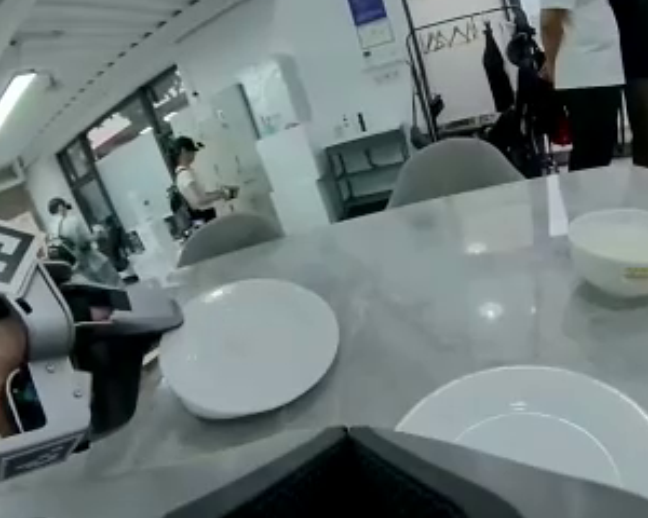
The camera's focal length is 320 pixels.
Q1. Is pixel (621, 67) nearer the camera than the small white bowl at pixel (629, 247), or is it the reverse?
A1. the small white bowl at pixel (629, 247)

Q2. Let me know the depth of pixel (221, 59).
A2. roughly 304.3 cm

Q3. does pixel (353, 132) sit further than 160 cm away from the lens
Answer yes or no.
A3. yes

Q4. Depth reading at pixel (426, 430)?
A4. roughly 16.7 cm

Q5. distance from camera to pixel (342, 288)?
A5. roughly 37.7 cm

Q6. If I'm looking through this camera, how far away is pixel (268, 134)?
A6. roughly 292.8 cm

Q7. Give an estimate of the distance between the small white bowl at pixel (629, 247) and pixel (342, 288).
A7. roughly 28.9 cm

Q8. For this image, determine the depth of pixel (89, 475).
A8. roughly 21.7 cm

